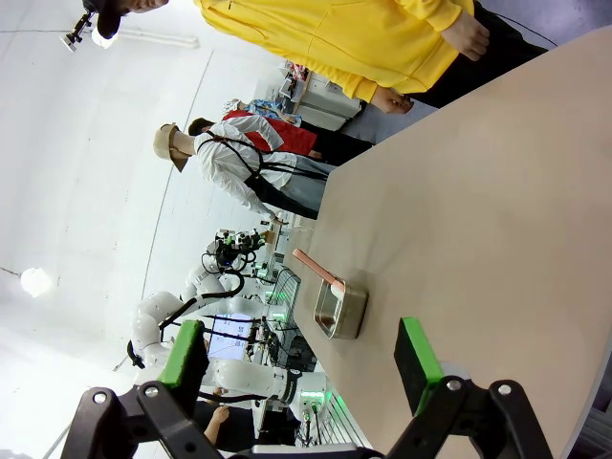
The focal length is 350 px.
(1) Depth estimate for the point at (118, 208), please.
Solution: 14.3 feet
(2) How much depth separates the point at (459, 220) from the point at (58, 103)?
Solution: 11.5 feet
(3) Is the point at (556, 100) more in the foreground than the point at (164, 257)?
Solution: yes
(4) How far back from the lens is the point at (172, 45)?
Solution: 14.7 feet
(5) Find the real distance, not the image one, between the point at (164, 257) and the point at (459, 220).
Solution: 15.6 feet
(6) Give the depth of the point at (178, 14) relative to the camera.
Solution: 12.8 feet
